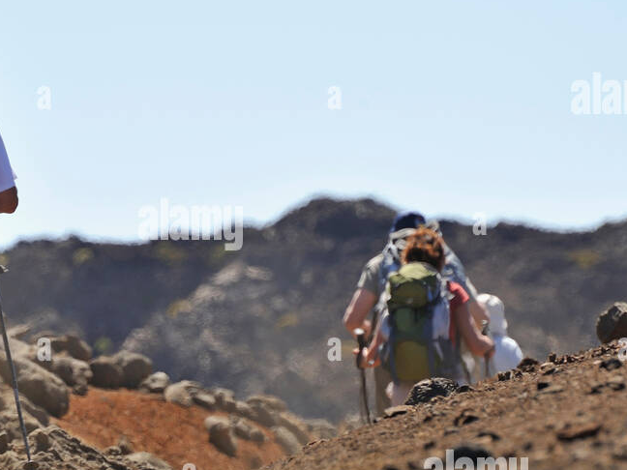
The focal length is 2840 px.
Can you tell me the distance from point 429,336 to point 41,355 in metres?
15.9

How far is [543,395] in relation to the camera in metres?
12.4

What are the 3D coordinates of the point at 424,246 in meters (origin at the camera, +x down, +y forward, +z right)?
(0.07, 18.71, 0.73)

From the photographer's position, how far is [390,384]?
18387 mm

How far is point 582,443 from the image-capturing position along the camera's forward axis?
945cm

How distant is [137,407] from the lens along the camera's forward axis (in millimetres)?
35196

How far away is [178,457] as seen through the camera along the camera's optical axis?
32.3m

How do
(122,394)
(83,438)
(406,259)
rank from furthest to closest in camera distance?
(122,394)
(83,438)
(406,259)

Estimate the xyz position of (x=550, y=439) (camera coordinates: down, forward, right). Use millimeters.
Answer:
(697, 9716, 805)

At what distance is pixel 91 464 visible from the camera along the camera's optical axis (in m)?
21.6

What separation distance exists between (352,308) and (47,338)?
17540mm

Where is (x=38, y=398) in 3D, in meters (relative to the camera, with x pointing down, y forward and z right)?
(1.74, 30.13, -2.93)

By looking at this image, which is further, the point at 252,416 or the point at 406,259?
the point at 252,416

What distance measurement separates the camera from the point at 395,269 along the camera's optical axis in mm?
19510

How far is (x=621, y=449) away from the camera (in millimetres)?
8760

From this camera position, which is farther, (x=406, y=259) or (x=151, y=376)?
(x=151, y=376)

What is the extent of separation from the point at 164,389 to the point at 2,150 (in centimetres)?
2357

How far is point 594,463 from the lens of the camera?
8.58 metres

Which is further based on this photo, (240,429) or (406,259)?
(240,429)

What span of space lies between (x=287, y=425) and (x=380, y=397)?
73.9 feet

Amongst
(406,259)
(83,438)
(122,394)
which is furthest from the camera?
(122,394)

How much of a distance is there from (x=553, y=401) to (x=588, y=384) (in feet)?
1.43

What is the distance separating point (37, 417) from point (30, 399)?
4.75 ft
